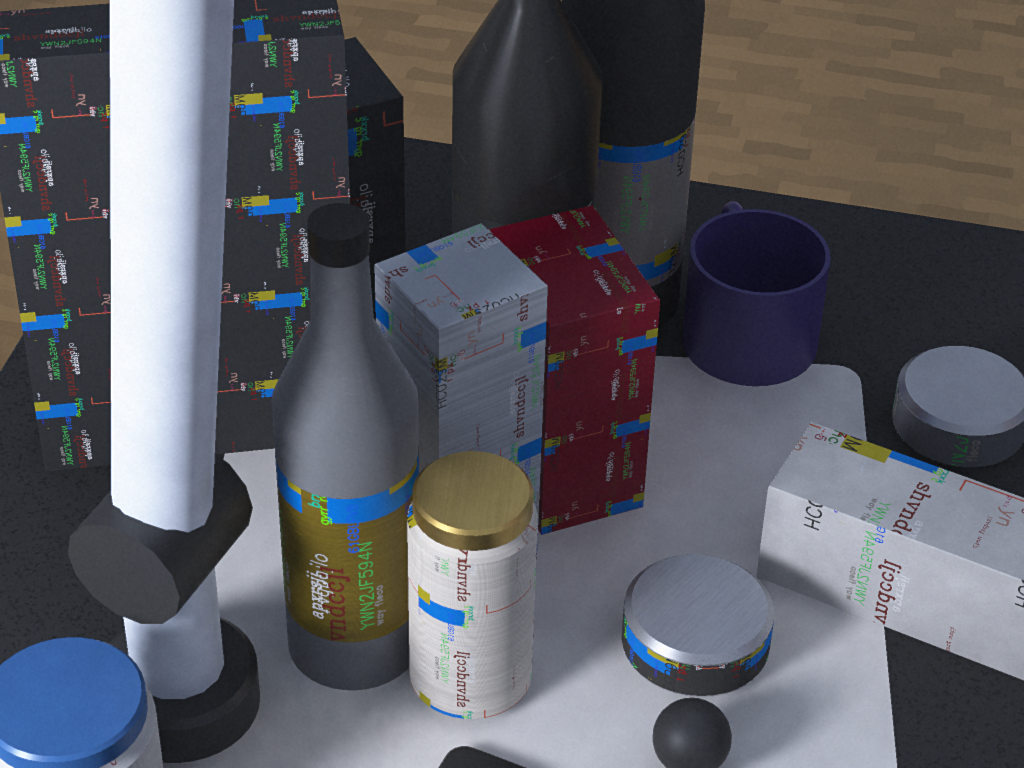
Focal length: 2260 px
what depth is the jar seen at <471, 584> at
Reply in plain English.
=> Roughly 1.17 m.
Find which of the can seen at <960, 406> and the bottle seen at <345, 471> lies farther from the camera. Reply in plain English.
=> My answer is the can.
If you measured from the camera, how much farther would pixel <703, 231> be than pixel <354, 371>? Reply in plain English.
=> Roughly 0.34 m.
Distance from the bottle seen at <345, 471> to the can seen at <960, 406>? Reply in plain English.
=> They're about 0.44 m apart.
